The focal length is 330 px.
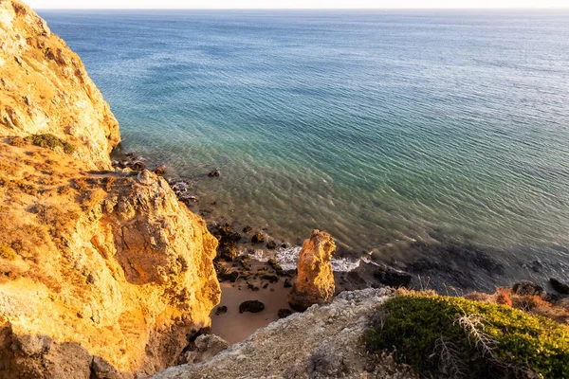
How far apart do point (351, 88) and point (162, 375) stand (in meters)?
75.7

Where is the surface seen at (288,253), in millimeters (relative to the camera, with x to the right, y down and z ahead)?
(430, 6448, 33188)

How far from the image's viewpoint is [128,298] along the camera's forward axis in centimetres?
1814

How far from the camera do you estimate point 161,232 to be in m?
18.4

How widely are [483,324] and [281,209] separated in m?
28.7

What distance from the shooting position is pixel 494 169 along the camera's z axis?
4606cm

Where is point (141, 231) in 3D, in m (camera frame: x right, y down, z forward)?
(-7.82, 2.31, 18.06)

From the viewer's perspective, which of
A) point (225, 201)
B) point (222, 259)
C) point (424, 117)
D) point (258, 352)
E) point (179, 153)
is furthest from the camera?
point (424, 117)

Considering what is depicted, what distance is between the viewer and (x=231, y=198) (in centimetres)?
4109

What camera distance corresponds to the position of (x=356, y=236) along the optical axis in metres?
35.6

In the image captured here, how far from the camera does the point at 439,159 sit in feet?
160

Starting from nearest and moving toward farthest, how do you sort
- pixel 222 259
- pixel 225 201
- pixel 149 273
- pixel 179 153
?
pixel 149 273, pixel 222 259, pixel 225 201, pixel 179 153

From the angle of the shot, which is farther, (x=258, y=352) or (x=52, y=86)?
(x=52, y=86)

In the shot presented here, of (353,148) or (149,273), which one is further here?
(353,148)

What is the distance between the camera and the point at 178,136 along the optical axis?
56.1 m

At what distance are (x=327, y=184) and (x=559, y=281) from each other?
25519 mm

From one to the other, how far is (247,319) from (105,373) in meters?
11.9

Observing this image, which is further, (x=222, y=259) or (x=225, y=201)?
(x=225, y=201)

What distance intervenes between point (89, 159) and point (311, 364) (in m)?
22.8

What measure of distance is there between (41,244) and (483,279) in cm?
3406

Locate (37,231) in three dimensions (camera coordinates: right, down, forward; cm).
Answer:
(-1122, 192, 1496)

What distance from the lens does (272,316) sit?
2597 centimetres

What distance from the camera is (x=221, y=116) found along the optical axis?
63.8 metres
